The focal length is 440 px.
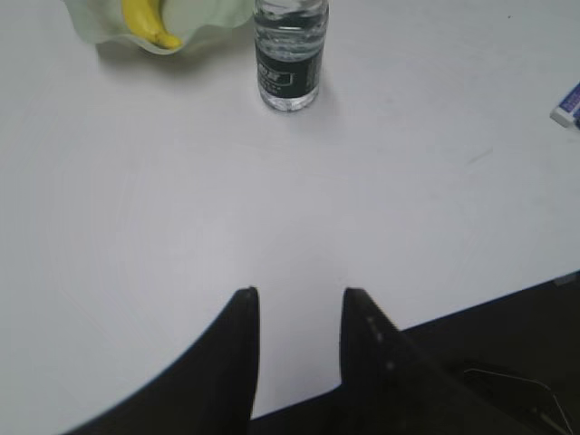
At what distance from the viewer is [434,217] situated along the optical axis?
397mm

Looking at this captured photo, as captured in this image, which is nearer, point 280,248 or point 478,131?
point 280,248

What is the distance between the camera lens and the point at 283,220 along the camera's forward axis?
1.286 ft

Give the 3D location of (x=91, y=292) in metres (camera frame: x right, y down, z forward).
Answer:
(-0.161, 0.074, 0.365)

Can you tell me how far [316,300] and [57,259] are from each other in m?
0.22

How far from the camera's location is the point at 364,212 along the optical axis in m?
0.40

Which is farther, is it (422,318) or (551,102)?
(551,102)

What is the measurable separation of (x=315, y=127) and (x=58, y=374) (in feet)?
0.98

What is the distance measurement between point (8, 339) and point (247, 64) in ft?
1.04

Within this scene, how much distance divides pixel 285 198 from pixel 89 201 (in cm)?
17.1

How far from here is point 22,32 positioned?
1.497 ft

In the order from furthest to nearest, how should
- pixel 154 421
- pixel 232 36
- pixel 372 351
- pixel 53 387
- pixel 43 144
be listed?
pixel 232 36, pixel 43 144, pixel 53 387, pixel 372 351, pixel 154 421

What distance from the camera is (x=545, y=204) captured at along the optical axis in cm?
40.4

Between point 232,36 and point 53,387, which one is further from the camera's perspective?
point 232,36

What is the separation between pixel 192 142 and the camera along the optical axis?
41.7 cm

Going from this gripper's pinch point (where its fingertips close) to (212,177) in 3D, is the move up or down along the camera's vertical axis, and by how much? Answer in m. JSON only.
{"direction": "up", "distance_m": 0.057}

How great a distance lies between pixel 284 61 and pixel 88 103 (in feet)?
0.66

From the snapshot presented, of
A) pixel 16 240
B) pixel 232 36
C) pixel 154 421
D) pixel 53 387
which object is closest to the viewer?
pixel 154 421

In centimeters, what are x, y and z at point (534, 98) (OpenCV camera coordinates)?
(24.1, -10.1, 44.3)

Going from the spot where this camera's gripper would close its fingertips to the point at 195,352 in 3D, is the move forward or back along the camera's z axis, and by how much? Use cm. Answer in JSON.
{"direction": "back", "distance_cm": 3.4}

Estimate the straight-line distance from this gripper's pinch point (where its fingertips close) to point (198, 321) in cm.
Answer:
25.9

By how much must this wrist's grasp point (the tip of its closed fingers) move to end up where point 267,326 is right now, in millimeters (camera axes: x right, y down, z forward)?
(-21, 66, 239)

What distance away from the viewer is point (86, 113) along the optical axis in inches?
16.71

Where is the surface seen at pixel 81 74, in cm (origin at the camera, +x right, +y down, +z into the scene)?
(-20.4, -12.4, 44.0)

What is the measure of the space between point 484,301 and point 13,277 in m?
0.39

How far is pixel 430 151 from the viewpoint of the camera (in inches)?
16.53

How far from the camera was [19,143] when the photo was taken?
41.1 cm
